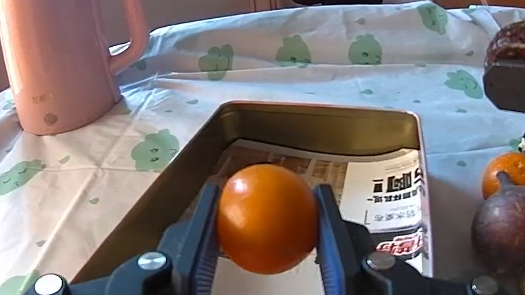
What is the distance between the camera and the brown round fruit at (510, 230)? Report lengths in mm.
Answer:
133 millimetres.
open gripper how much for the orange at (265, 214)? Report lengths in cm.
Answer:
3 centimetres.
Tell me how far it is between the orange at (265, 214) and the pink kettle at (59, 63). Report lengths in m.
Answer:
0.34 metres.
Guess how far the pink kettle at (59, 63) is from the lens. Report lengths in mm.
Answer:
331 millimetres.
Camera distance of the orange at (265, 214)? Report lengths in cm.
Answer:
10 centimetres.
